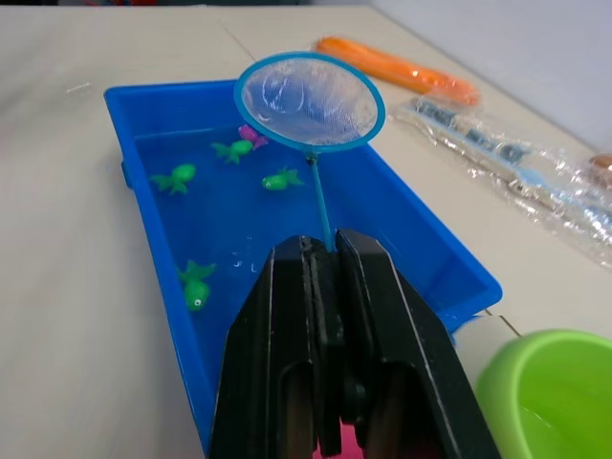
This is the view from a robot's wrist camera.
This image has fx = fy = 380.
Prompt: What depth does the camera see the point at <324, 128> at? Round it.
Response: ~19 centimeters

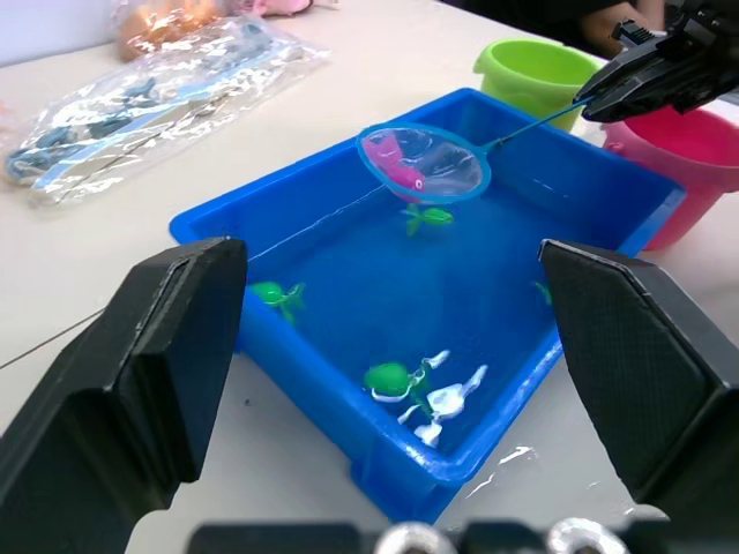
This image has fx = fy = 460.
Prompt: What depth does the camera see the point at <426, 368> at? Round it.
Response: ~26 centimeters

